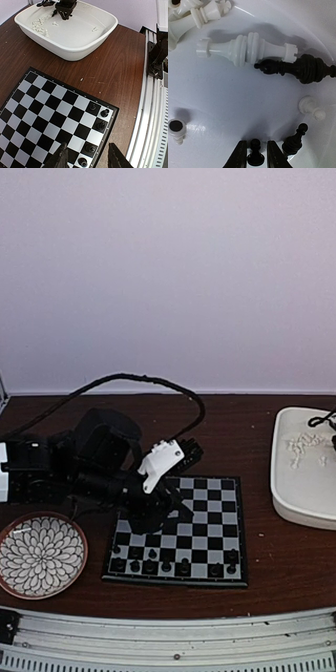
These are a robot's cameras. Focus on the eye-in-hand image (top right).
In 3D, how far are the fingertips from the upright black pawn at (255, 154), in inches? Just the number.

0.3

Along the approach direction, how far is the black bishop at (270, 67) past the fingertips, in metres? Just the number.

0.006

